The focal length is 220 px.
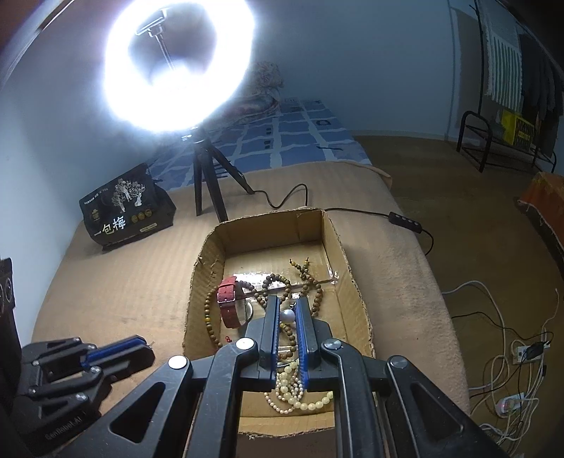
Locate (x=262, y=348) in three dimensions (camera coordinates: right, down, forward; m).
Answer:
(-0.009, 0.041, 0.079)

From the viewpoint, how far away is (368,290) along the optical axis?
0.270m

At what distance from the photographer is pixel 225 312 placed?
0.727ft

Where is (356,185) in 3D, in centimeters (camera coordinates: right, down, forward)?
(15.5, -12.7, 43.5)

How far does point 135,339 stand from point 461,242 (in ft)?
3.258

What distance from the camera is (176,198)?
1.700 feet

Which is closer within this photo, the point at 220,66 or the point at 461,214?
the point at 220,66

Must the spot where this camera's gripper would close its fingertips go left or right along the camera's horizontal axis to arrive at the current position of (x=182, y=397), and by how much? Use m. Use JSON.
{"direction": "left", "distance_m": 0.035}

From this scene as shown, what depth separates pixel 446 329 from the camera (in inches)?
8.28

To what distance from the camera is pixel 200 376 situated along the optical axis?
0.212 feet

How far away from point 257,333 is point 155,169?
3.069 feet

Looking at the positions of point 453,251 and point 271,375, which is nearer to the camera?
point 271,375

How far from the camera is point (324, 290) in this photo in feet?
0.899

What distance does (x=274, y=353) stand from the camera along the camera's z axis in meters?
0.076

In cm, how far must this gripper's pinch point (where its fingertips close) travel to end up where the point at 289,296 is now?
14.8

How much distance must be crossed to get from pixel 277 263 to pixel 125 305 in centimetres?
29.0

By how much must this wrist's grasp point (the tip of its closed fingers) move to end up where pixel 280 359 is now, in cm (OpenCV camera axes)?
(-0.4, 9.0, 8.7)

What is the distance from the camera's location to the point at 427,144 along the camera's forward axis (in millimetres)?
1293

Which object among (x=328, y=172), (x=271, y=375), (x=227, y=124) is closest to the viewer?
(x=271, y=375)

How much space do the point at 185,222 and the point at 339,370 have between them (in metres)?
0.447

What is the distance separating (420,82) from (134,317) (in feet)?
6.634

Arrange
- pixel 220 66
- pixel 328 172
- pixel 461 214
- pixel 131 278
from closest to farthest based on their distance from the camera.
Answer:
1. pixel 220 66
2. pixel 131 278
3. pixel 328 172
4. pixel 461 214

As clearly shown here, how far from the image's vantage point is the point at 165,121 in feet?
0.886

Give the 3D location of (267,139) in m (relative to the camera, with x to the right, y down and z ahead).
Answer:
(-0.063, -0.395, 0.743)

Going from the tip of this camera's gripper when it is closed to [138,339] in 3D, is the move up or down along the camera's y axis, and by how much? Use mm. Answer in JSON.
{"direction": "down", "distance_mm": 35}

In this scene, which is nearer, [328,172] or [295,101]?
[328,172]

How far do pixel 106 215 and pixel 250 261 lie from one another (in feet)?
1.240
